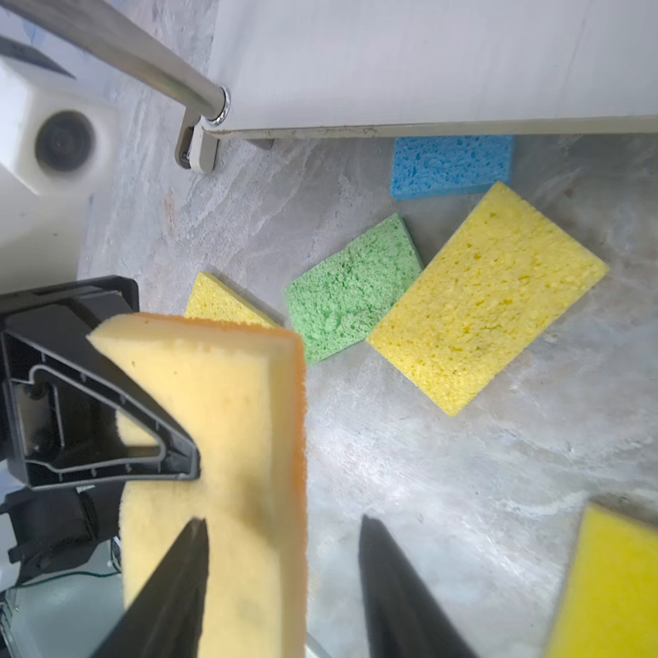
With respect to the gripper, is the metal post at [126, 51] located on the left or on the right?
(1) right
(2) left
(2)
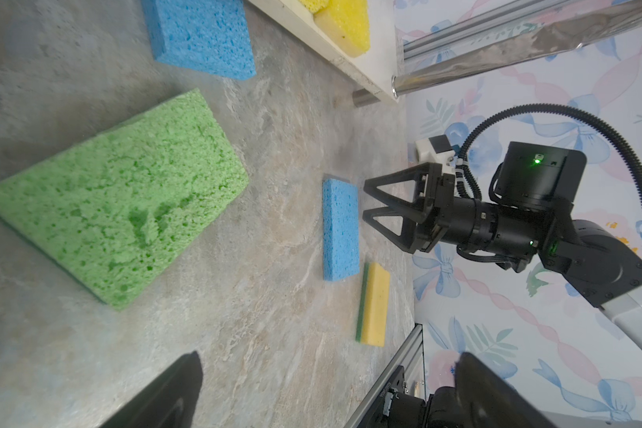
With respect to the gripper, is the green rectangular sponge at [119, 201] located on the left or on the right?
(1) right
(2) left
(2)
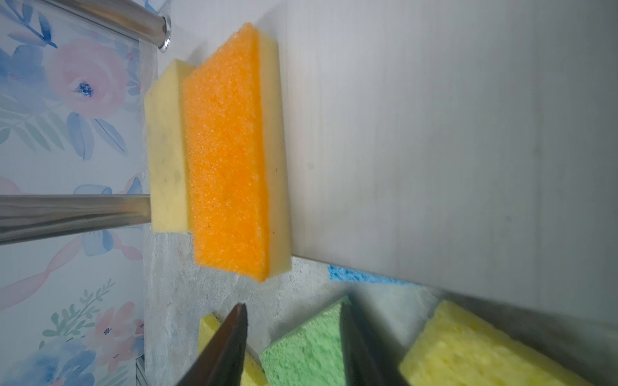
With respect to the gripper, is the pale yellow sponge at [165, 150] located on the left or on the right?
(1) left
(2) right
(1)
